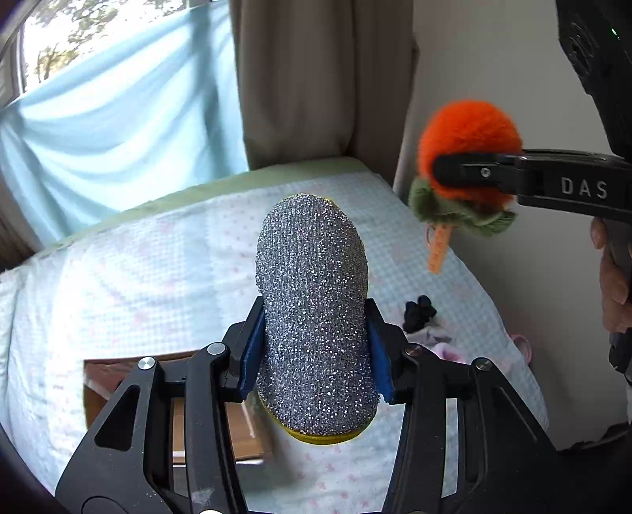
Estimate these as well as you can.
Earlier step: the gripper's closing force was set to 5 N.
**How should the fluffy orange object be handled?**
Grip it gently so that its soft, fluffy part isn't crushed or pulled.

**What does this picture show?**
Two black grippers hold soft objects over a surface covered with a pale patterned sheet, beside a curtained window.

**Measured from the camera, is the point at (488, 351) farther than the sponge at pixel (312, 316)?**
Yes

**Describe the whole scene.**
A black gripper holds a sparkly grey, rounded pad with a yellow edge above a bed or padded surface covered with a pale patterned sheet. On the right, another black gripper holds a fluffy orange ball with green below it, and a hand is partly visible at the edge. Behind them are a light blue cloth over a window, a brown curtain and a plain wall, while an open cardboard box and a few small soft items lie on the sheet.

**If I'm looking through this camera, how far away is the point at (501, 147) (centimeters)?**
Around 9.7 cm

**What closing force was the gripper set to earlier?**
It was set to 5 N.

